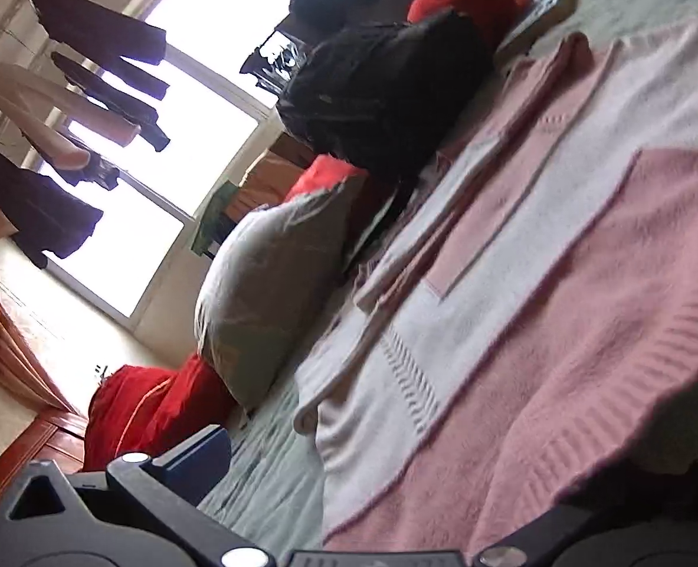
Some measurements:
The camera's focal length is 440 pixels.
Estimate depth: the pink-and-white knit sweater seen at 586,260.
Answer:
about 0.193 m
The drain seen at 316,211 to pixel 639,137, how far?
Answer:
drain not visible
